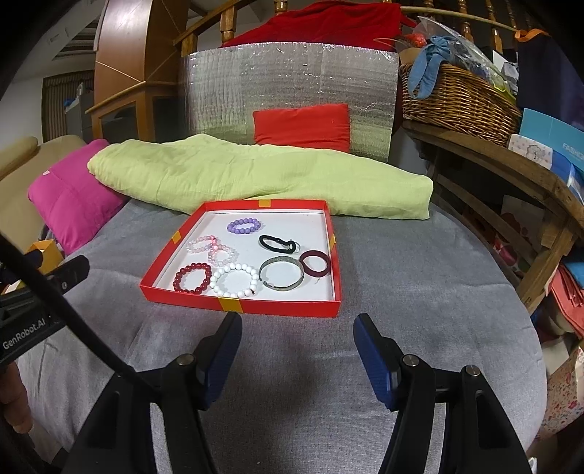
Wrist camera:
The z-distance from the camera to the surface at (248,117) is 34.0 inches.
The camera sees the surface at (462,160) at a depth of 29.8 inches.
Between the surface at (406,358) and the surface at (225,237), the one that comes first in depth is the surface at (406,358).
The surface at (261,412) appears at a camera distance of 6.6 inches.
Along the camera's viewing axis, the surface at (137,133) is 27.4 inches out.
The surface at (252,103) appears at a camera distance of 32.3 inches.
